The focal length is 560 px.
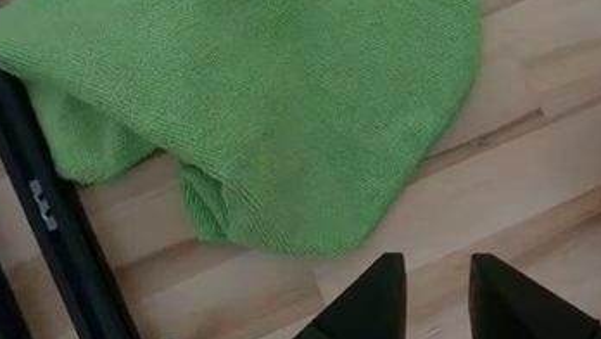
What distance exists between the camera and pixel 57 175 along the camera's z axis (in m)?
0.32

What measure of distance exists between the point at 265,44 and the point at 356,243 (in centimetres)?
11.6

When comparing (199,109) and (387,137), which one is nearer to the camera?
(199,109)

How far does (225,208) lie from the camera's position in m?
0.29

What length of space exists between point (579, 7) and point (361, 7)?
125 millimetres

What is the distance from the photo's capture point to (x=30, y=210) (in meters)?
0.32

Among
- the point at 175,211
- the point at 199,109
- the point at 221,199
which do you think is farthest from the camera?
the point at 175,211

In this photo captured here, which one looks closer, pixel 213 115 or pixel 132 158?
pixel 213 115

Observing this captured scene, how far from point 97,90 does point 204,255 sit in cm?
10.3

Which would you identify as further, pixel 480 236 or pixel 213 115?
pixel 480 236

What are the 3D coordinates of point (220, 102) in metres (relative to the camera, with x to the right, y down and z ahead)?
(-0.036, -0.031, 0.270)

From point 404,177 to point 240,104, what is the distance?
96 millimetres

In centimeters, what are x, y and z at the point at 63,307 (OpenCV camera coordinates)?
(-12.9, 7.6, 32.9)

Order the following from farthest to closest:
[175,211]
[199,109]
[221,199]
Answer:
[175,211], [221,199], [199,109]

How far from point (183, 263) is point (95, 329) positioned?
0.177 ft

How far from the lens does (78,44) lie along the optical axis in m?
0.29

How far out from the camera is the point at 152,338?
12.74 inches

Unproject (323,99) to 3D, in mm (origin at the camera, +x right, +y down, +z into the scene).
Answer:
(14, -38, 311)

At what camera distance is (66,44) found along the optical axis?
0.29 m

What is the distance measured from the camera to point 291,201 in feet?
0.95

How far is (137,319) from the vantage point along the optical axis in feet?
1.07

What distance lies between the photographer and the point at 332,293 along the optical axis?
0.31m

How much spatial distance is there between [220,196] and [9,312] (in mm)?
134
